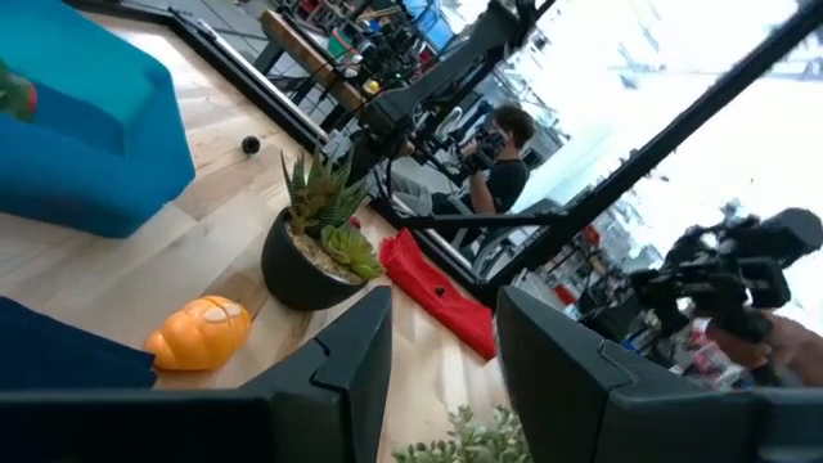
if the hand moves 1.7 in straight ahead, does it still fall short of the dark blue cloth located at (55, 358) yep
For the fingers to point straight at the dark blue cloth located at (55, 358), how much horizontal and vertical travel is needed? Shift 7.3 in left and 2.8 in down.
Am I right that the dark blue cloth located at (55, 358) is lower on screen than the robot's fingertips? Yep.
